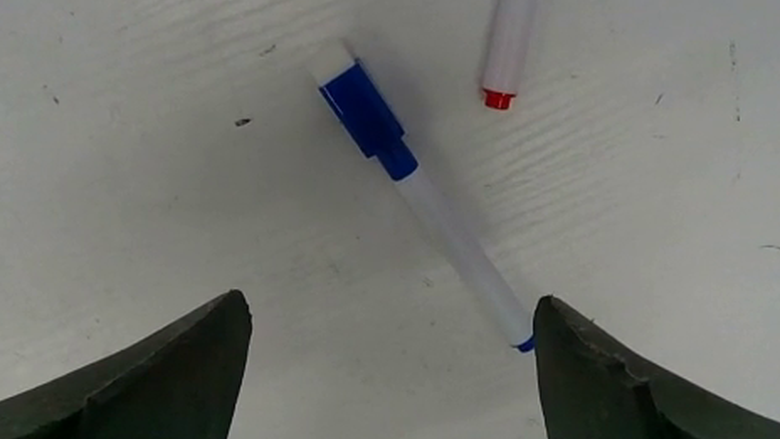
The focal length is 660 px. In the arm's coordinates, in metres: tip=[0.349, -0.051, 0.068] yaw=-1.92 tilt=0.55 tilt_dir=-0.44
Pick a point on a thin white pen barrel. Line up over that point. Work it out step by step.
Thin white pen barrel: pixel (459, 254)
Spot straight below the gripper: (387, 232)
Error right in the image ≈ 0.022 m
Error up in the image ≈ -0.008 m
Image right, in the arm's axes = (cos(yaw), sin(yaw)) = (cos(-1.92), sin(-1.92)) = (-0.342, -0.940)
Image up, in the arm's axes = (-sin(yaw), cos(yaw)) = (0.940, -0.342)
Move = error right · image right + error up · image up = 0.022 · (-0.342, -0.940) + (-0.008) · (0.940, -0.342) = (-0.015, -0.018) m
New position = tip + move = (0.349, -0.051) + (-0.015, -0.018) = (0.334, -0.069) m
Distance to move = √((-0.015)² + (-0.018)²) = 0.023 m
Lined up before moving (within 0.02 m)? 0.023 ≥ 0.02, so no
